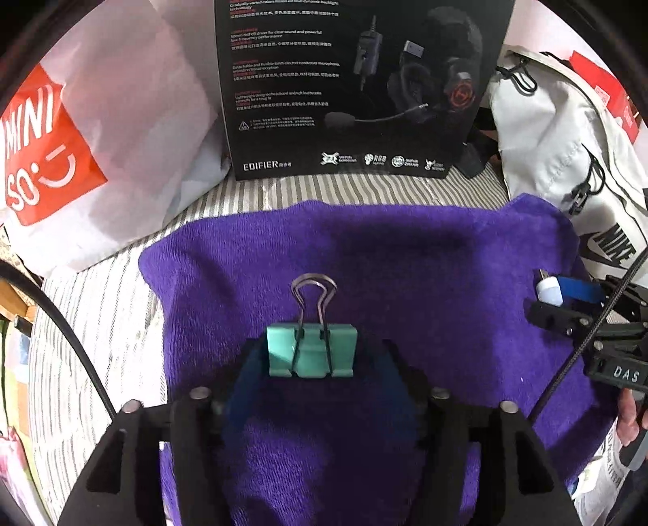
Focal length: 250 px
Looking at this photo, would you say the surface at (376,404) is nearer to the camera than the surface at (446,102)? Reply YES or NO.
YES.
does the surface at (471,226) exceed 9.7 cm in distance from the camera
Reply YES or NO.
YES.
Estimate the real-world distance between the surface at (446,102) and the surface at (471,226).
~10.7 cm
